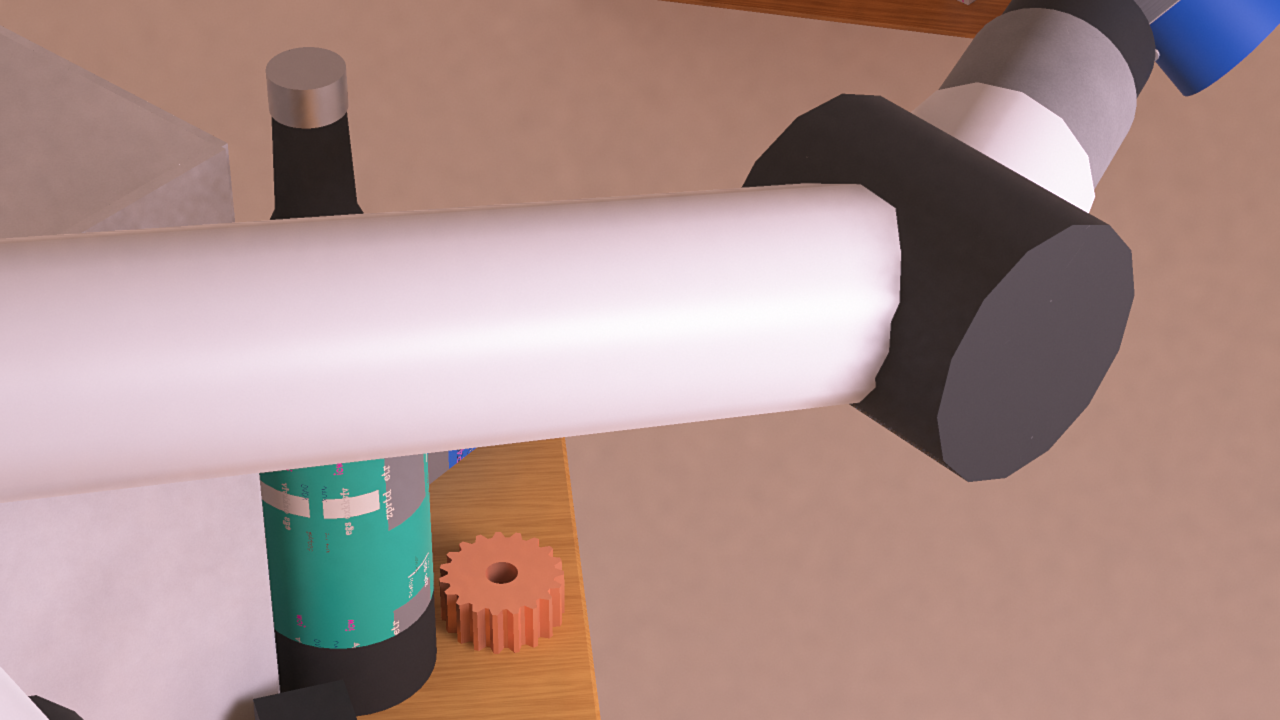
Input: What's the length of the vector from the gear @ 502,592 to point 448,476?
Output: 0.1 meters
Input: Depth estimate for the gear @ 502,592, please.
Output: 1.3 meters
Input: how far is point 331,518 from point 1173,698 in real life
Output: 1.4 meters
Input: Taking depth into account, what's the distance between point 913,101 and point 97,657?
Output: 2.1 meters
Input: Would point 97,657 be farther from the viewpoint than point 926,264? Answer yes or no.
Output: yes
Input: Which of point 1173,698 or point 913,101 is the shorter distance from the camera?
Output: point 1173,698
Input: point 331,518 further from lens than point 1106,560
Answer yes or no.
Output: no
Input: Please verify whether the lens is less than 2 meters from point 448,476. Answer yes or no.
Output: yes
